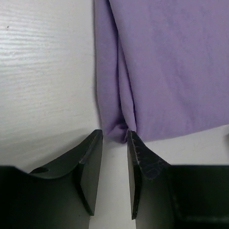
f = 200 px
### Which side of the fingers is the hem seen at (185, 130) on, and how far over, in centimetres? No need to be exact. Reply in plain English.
Measured sideways from the fingers, the position of the hem seen at (185, 130) is 7 centimetres right.

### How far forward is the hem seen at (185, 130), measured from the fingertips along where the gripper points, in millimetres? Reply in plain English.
The forward distance from the fingertips along the approach axis to the hem seen at (185, 130) is 36 millimetres.

